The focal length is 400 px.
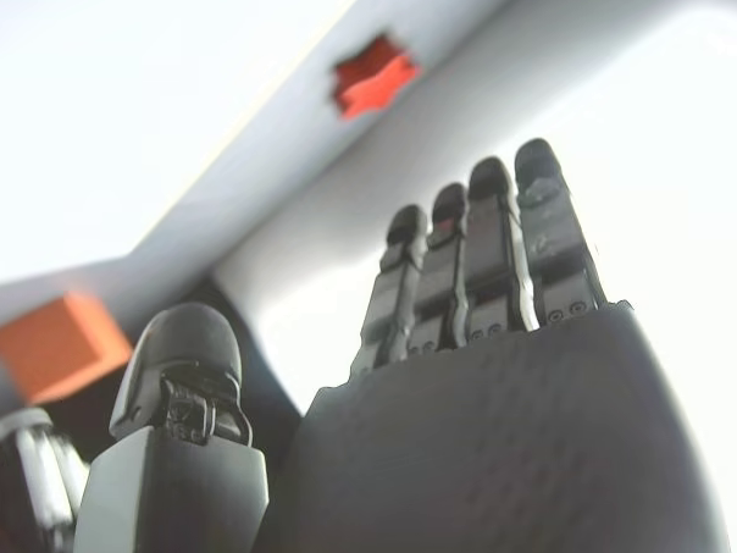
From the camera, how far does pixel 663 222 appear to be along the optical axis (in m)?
0.282

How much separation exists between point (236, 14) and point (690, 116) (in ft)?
0.945

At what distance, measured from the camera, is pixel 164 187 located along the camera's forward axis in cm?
24.8

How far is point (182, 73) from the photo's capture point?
0.171 m

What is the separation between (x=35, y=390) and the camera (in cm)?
30.0

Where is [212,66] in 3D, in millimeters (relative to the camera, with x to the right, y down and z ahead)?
(-64, -88, 176)

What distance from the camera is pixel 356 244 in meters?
0.401

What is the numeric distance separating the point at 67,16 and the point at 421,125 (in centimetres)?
26.1

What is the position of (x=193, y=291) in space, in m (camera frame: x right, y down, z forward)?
(-0.219, 0.019, 0.525)

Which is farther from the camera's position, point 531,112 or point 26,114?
point 531,112

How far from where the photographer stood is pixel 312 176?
0.397 m

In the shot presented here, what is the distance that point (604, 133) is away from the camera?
11.12 inches

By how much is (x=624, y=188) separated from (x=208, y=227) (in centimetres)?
33.4

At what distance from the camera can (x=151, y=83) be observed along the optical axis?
16.6 cm

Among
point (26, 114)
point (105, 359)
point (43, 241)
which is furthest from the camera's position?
point (105, 359)

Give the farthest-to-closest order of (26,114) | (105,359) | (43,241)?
1. (105,359)
2. (43,241)
3. (26,114)

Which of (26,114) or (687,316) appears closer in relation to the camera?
(26,114)

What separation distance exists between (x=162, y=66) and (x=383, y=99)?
0.150 meters

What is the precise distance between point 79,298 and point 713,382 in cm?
50.3

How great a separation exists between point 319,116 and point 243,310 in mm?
271

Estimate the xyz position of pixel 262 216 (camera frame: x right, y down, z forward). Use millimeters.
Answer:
(-106, -60, 420)

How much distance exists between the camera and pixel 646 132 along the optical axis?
272 millimetres

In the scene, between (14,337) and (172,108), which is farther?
(14,337)
